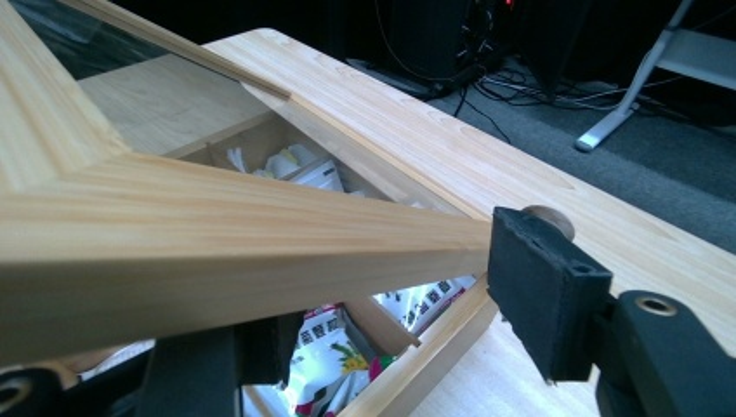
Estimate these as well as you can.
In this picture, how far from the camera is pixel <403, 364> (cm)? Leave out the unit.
17.1
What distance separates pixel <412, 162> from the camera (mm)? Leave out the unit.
394
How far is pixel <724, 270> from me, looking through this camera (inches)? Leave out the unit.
12.2
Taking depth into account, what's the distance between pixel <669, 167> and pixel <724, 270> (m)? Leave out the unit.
1.482
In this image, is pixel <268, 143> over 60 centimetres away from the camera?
no
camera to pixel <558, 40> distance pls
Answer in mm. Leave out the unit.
1513
